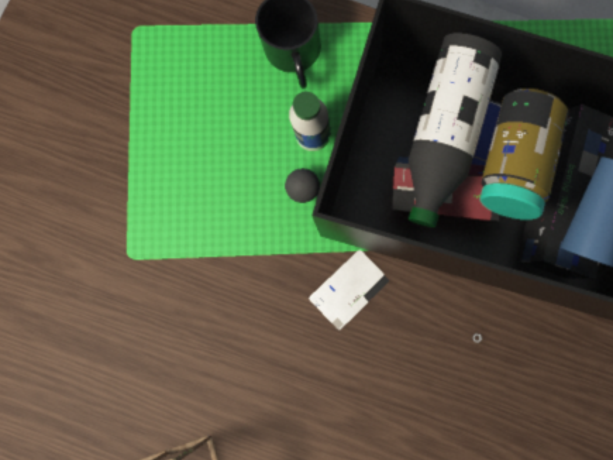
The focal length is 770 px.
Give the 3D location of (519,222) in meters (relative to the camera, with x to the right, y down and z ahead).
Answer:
(0.267, -0.009, 0.945)

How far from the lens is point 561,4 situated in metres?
1.488

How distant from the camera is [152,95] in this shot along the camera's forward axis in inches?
39.48

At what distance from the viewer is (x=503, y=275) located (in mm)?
810

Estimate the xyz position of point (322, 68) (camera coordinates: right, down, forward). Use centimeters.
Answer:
(2.0, -20.8, 99.3)

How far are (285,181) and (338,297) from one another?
15.5cm

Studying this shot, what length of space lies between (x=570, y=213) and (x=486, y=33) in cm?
23.0

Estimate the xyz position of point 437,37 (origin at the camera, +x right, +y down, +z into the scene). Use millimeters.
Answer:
(154, -227, 889)

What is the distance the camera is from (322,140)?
0.940 metres

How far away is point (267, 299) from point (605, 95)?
1.582 feet

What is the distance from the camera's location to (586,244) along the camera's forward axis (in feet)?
2.632

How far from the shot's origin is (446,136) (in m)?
0.782

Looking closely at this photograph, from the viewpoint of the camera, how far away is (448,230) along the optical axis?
950mm

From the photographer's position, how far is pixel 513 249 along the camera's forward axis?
941 mm

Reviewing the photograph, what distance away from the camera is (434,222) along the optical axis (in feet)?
2.620
